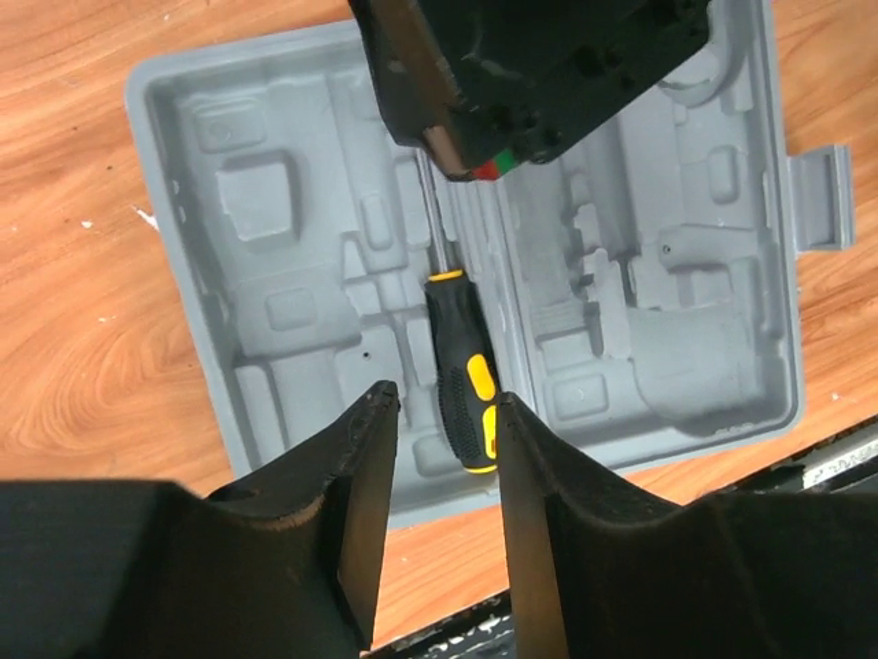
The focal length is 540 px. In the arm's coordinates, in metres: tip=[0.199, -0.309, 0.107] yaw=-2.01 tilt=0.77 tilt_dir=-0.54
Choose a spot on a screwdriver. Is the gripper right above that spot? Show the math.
Screwdriver: at (461, 342)
Going straight down, the gripper lands at: (430, 358)
Gap right in the picture: about 0.011 m
Gap up in the picture: about 0.009 m
Picture right, in the arm's axes = (cos(yaw), sin(yaw)) = (cos(-2.01), sin(-2.01)) = (-0.425, -0.905)
Picture up, in the arm's axes = (-sin(yaw), cos(yaw)) = (0.905, -0.425)
Move = gap right * picture right + gap up * picture up = 0.011 * (-0.425, -0.905) + 0.009 * (0.905, -0.425) = (0.003, -0.014) m
New position = tip + move = (0.199, -0.309) + (0.003, -0.014) = (0.202, -0.323) m
Distance to move = sqrt(0.003^2 + (-0.014)^2) = 0.014 m
Lined up (within 0.02 m)? 0.014 < 0.02, so yes
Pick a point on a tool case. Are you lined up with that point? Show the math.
Tool case: at (629, 261)
Going straight down, the gripper lands at: (430, 358)
Gap right in the picture: about 0.087 m
Gap up in the picture: about 0.043 m
Picture right, in the arm's axes = (cos(yaw), sin(yaw)) = (cos(-2.01), sin(-2.01)) = (-0.425, -0.905)
Picture up, in the arm's axes = (-sin(yaw), cos(yaw)) = (0.905, -0.425)
Move = gap right * picture right + gap up * picture up = 0.087 * (-0.425, -0.905) + 0.043 * (0.905, -0.425) = (0.002, -0.097) m
New position = tip + move = (0.199, -0.309) + (0.002, -0.097) = (0.201, -0.406) m
Distance to move = sqrt(0.002^2 + (-0.097)^2) = 0.097 m
Lined up (within 0.02 m)? 0.097 >= 0.02, so no
